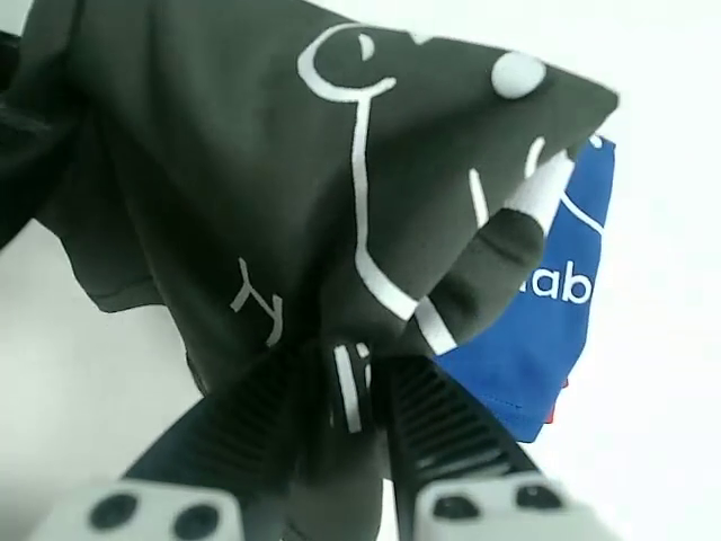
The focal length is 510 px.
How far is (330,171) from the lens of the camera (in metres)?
0.110

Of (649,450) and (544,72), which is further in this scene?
(649,450)

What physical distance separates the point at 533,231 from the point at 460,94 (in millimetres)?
37

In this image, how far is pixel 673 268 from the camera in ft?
0.991

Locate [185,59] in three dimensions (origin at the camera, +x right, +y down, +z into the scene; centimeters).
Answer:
(-4.1, -4.7, 11.4)

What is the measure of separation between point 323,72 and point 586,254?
0.578 ft

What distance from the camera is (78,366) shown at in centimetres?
24.9

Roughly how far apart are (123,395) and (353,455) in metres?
0.178

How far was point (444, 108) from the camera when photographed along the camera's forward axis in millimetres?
103

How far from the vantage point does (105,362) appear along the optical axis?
251 mm

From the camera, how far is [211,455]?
0.285ft

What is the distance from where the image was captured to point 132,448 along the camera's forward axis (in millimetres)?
254

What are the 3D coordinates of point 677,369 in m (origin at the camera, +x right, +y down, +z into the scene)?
(0.183, 0.059, 0.305)

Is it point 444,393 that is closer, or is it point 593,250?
point 444,393

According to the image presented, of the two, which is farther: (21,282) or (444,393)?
(21,282)

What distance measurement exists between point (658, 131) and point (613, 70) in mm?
45

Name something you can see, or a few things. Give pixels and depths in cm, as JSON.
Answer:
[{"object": "black shirt", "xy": [202, 159], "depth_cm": 11.7}, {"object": "blue shirt", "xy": [530, 337], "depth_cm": 23.9}, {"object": "white bench", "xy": [665, 337], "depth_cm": 30.3}]

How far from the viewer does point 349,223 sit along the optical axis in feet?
0.365
